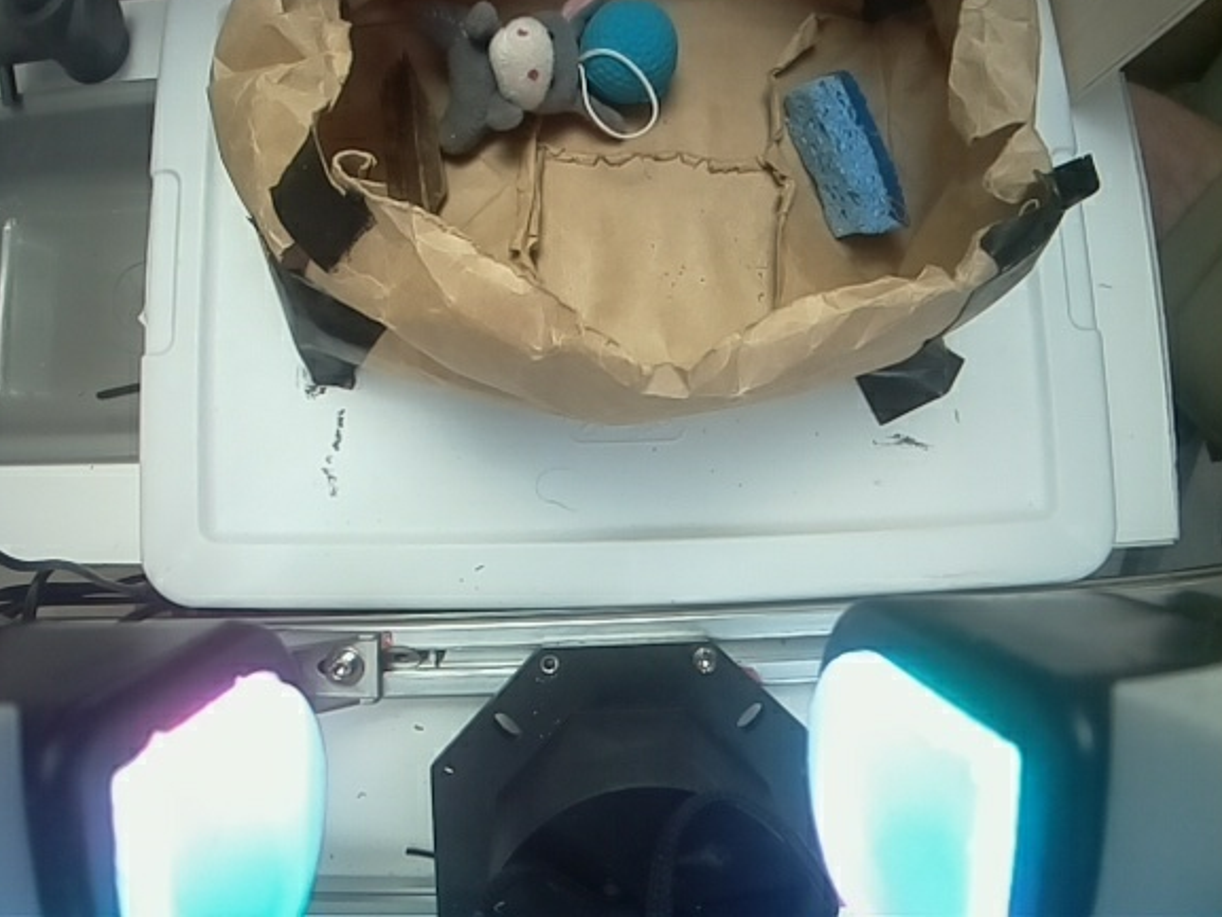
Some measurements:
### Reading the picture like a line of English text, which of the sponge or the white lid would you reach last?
the sponge

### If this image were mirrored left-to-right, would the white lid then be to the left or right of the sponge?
right

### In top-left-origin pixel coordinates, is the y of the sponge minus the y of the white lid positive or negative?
negative

